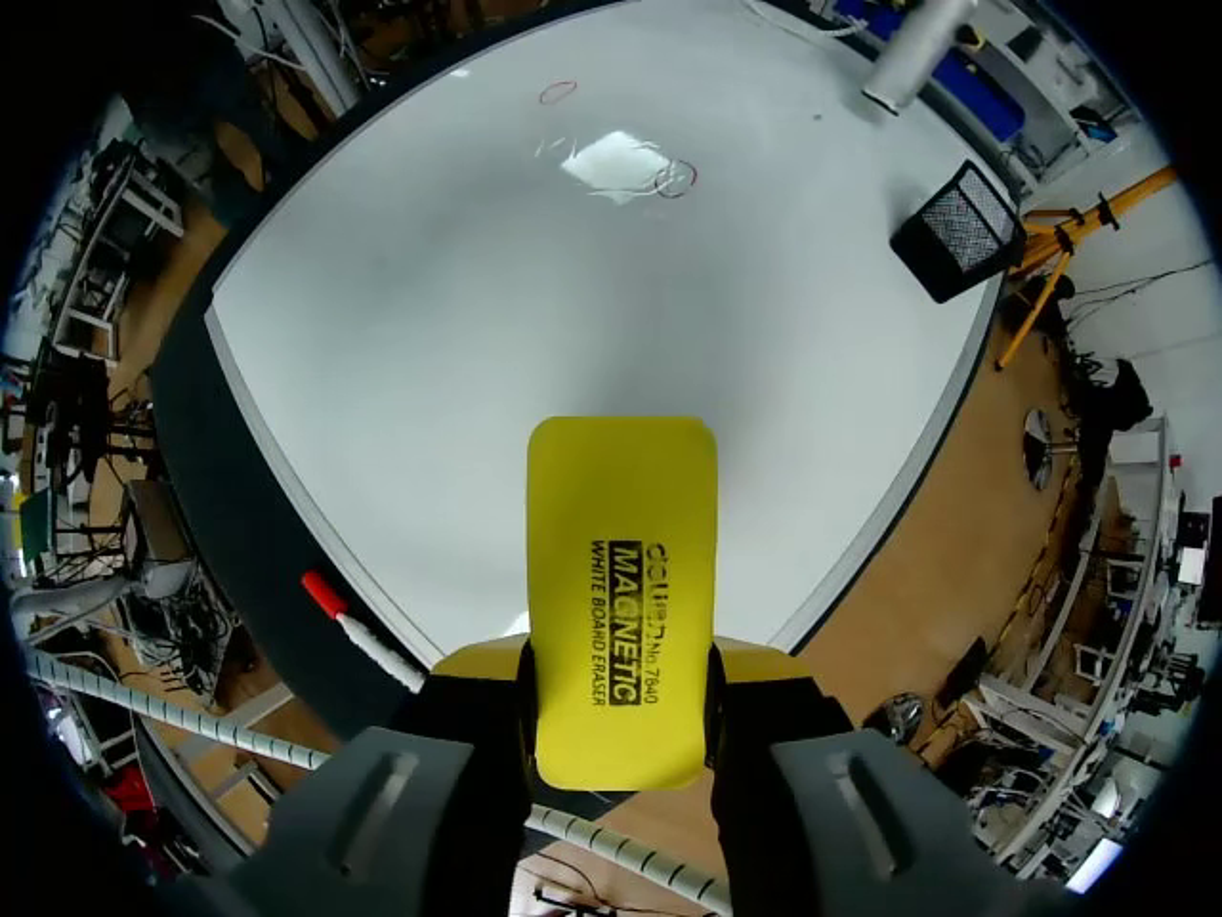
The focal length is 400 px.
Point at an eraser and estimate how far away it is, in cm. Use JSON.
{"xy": [623, 593], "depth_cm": 9.3}
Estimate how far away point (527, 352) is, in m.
0.227
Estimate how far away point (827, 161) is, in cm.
24.5
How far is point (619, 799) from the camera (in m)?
0.221
